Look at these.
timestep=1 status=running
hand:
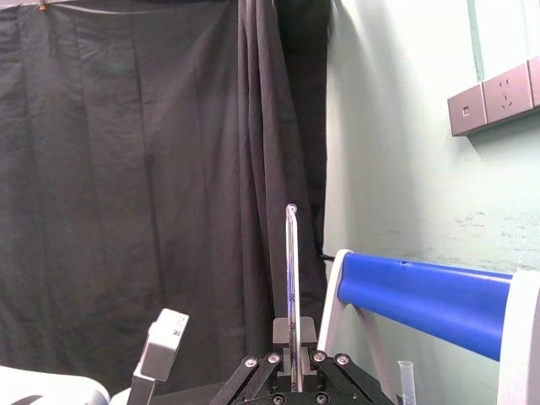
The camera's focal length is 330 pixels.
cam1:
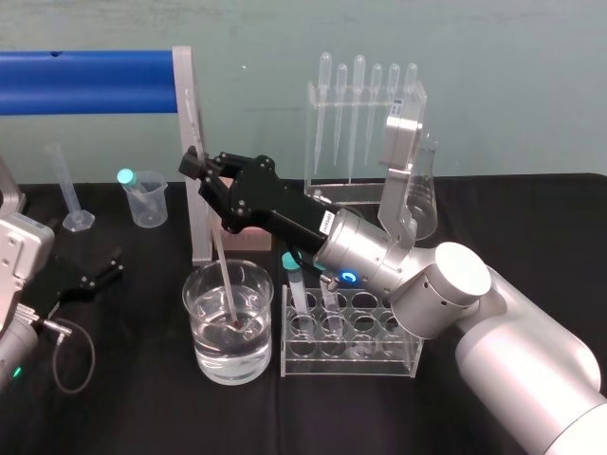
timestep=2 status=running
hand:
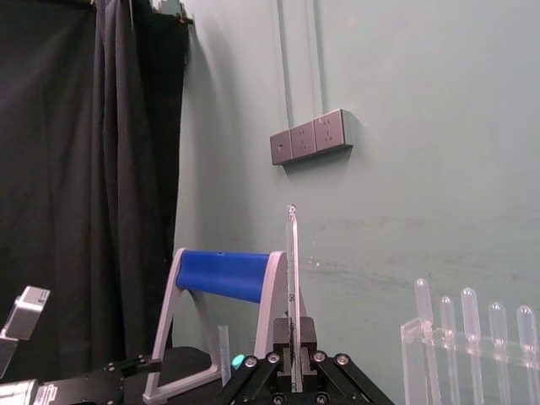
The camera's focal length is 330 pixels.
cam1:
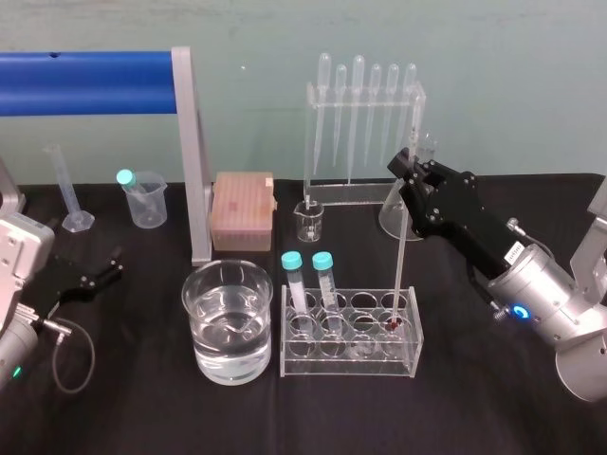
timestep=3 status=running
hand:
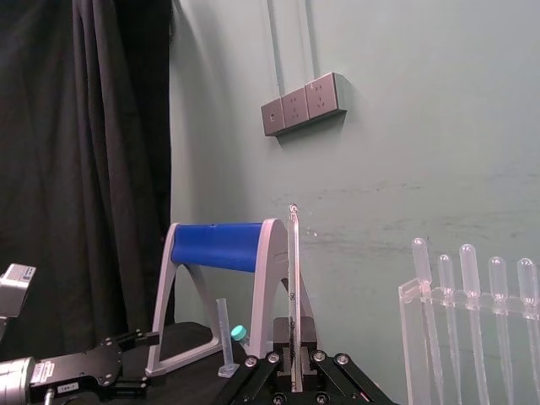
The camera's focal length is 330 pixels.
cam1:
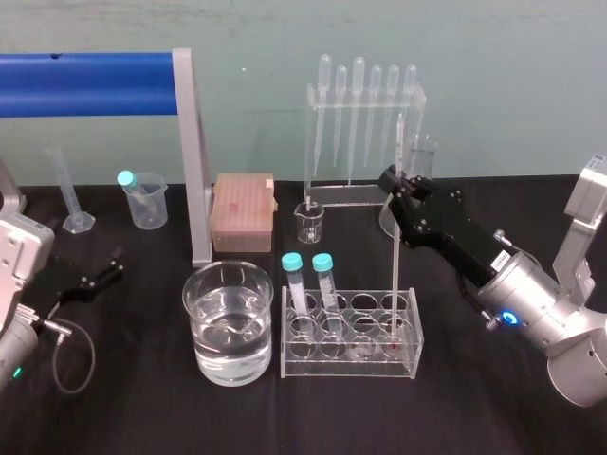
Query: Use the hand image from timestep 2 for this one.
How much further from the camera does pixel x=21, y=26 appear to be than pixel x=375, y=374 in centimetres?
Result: 36.2 cm
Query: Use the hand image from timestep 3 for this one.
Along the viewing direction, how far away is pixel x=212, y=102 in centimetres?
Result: 120.2 cm
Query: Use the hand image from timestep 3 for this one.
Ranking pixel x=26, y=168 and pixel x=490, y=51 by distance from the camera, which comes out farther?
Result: pixel x=26, y=168
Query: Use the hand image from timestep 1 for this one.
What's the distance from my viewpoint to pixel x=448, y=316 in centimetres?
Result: 31.2 cm
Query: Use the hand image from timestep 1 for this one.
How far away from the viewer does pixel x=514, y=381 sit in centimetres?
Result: 24.1 cm
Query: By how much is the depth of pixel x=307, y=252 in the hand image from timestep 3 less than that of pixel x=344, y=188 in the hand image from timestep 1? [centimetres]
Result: 32.9 cm
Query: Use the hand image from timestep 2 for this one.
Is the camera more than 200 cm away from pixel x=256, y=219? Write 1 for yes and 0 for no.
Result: 0
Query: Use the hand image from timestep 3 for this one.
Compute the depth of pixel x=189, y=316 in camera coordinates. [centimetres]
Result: 143.2 cm
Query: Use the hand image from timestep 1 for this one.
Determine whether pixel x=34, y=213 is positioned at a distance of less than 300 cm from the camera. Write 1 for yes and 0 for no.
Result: 1
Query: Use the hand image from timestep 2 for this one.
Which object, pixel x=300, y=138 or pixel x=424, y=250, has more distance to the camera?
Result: pixel x=300, y=138
